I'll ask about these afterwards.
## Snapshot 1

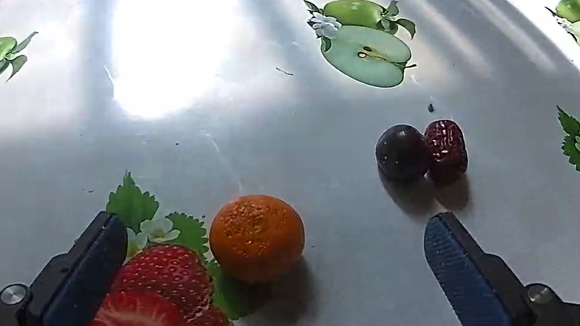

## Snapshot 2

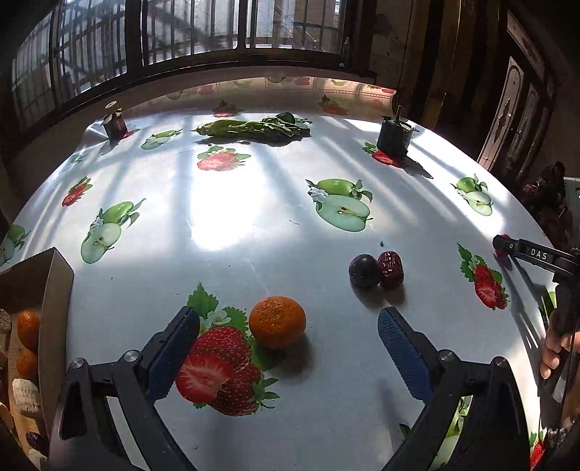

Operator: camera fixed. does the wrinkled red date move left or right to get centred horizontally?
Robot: left
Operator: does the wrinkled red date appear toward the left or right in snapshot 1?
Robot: right
